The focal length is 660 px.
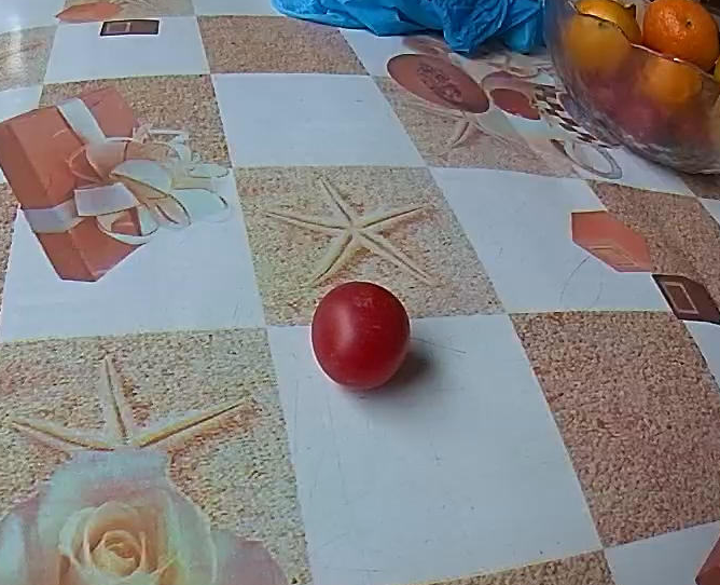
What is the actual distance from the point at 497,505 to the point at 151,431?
0.074 meters

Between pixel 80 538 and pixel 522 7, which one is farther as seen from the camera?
pixel 522 7

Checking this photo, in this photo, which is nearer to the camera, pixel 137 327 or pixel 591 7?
pixel 137 327

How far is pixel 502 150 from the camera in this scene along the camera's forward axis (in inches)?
9.42

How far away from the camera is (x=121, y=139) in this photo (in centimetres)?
20.4

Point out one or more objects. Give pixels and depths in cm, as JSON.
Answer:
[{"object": "red tomato", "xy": [359, 334], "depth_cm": 13.8}]

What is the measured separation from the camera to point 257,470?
128 mm

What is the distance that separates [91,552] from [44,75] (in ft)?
0.651

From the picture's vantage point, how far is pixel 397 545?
0.401 feet

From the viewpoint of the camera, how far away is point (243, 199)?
0.190 metres

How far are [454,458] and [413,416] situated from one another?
0.013 metres

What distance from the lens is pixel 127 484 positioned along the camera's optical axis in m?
0.119

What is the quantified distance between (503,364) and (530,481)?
33 millimetres

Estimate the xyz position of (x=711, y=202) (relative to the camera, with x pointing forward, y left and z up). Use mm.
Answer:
(259, -154, 44)

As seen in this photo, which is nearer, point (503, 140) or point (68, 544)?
point (68, 544)

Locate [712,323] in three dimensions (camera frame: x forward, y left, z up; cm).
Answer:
(19.7, -11.7, -0.5)

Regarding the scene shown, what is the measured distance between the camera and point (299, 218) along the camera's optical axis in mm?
188

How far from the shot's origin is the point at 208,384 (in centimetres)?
14.0
